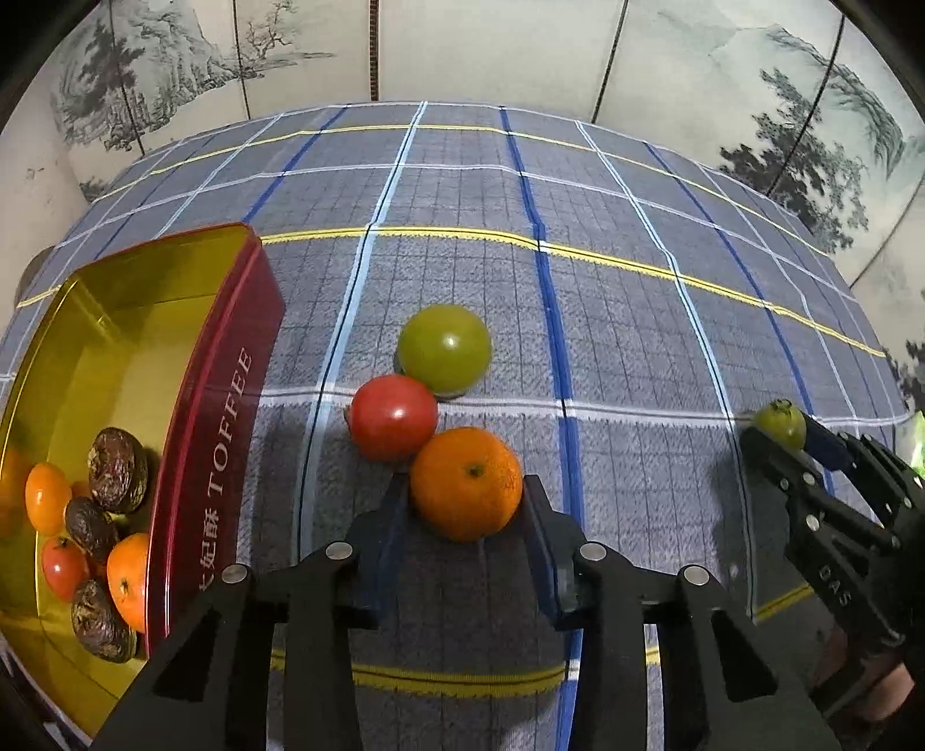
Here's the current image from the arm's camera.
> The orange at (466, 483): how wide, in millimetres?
35mm.
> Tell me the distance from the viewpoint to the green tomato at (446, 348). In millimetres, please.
124mm.
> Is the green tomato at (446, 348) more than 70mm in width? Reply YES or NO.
NO.
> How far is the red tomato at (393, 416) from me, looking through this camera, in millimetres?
115mm.
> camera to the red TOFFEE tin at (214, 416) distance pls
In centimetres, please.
10.3cm.
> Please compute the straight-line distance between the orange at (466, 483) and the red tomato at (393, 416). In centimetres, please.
3.2cm.
